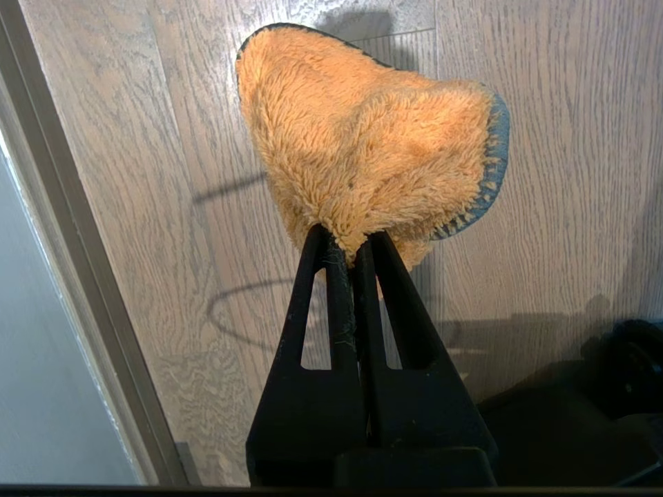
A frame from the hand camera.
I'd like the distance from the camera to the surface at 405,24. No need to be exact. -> 408 mm
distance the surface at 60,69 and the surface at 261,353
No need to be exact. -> 369 mm
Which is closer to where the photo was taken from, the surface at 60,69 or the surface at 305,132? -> The surface at 305,132
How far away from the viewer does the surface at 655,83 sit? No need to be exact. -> 432 mm
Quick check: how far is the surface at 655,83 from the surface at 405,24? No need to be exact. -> 238 mm
